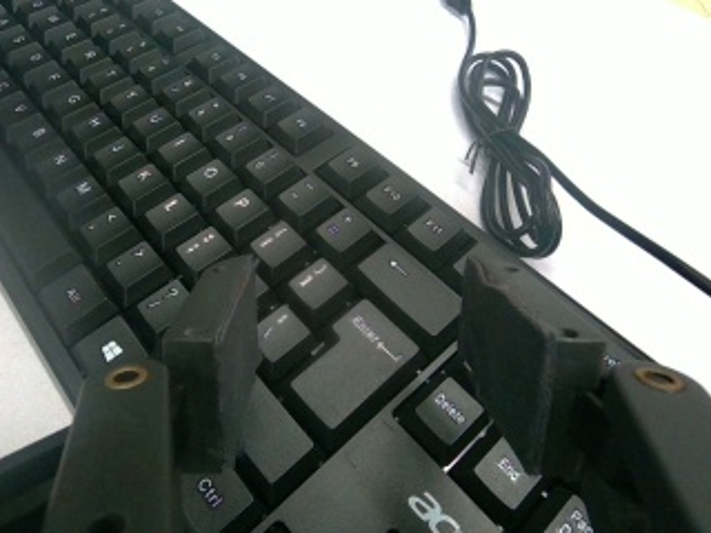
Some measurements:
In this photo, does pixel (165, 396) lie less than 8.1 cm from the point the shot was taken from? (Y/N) Y
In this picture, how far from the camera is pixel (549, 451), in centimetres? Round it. 8 cm
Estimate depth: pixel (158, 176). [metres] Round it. 0.16 m
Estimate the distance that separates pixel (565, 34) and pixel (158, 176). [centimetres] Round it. 23 cm
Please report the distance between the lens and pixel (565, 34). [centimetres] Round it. 27 cm
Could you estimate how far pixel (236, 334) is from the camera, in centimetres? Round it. 8 cm
